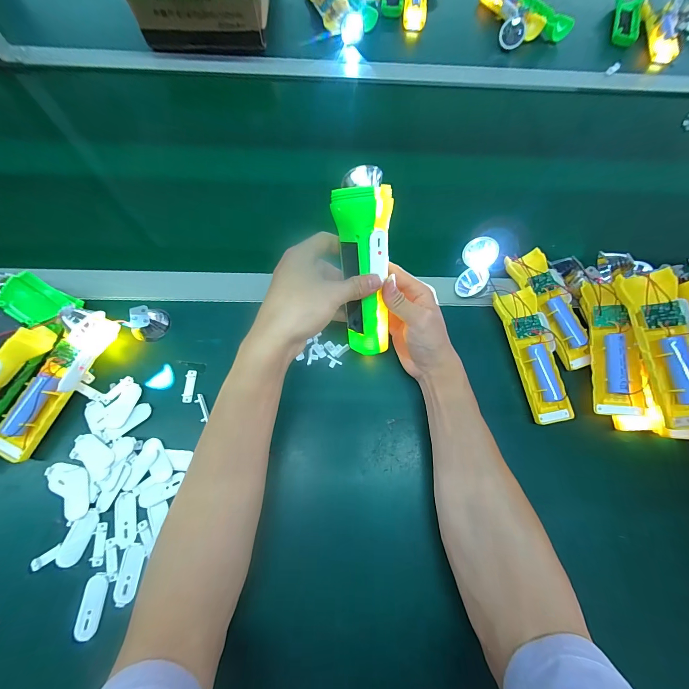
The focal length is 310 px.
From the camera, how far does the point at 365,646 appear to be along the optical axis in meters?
0.299

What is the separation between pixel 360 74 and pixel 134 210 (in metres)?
0.786

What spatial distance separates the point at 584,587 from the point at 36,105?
1.205m

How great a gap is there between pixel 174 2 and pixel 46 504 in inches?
29.29

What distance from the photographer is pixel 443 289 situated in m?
0.408

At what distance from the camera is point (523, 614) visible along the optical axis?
0.237 metres

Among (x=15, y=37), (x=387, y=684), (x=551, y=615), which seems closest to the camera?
(x=551, y=615)

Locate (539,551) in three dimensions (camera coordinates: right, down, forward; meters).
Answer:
(0.164, 0.174, 0.257)

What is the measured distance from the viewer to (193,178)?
0.915 metres

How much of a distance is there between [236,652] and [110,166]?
114.1 centimetres

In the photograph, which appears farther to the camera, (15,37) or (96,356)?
(15,37)

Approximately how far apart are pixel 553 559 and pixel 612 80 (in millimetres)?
838

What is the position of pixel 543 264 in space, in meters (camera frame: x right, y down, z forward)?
(0.266, -0.107, 0.407)

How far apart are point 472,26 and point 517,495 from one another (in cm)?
88.4

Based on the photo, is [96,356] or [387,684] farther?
[96,356]

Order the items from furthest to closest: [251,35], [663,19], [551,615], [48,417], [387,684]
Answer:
[663,19]
[251,35]
[48,417]
[387,684]
[551,615]

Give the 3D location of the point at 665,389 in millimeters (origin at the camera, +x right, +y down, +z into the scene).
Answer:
(323, 46, 307)

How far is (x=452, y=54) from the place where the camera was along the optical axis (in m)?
0.634

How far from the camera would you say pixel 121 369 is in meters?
0.362

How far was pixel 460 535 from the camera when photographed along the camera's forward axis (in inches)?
10.88

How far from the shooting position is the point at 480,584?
25.7 centimetres

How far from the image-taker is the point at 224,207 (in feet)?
3.219

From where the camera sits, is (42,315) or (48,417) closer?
(48,417)
